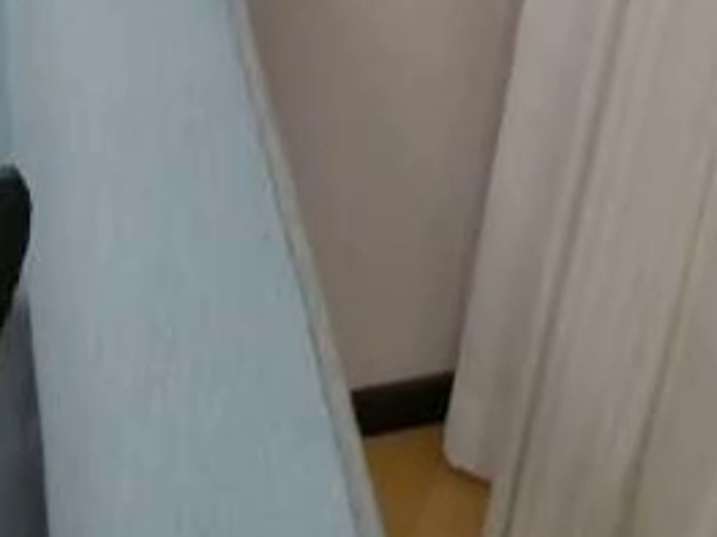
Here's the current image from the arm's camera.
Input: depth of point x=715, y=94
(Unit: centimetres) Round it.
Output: 74 cm
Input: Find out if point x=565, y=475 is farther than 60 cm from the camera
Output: Yes
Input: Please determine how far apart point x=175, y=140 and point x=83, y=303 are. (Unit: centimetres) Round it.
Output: 6 cm
